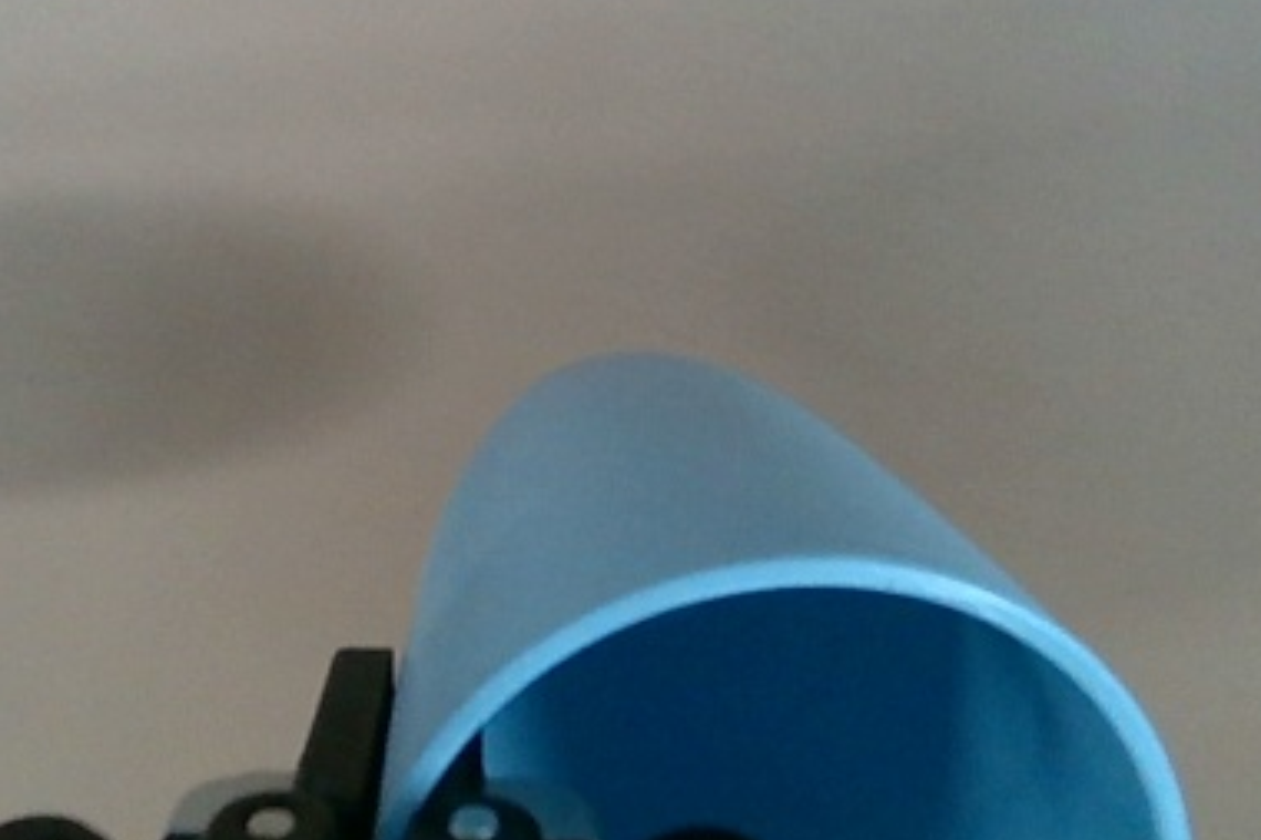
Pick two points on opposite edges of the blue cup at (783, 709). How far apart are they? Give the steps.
True size ≈ 7.2 cm
Endpoints: (399, 715), (1136, 705)
Size in pixels = √((1136 - 399)² + (715 - 705)²) = 737 px
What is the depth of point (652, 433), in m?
0.177
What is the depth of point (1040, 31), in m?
0.315
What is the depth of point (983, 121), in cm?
32.2
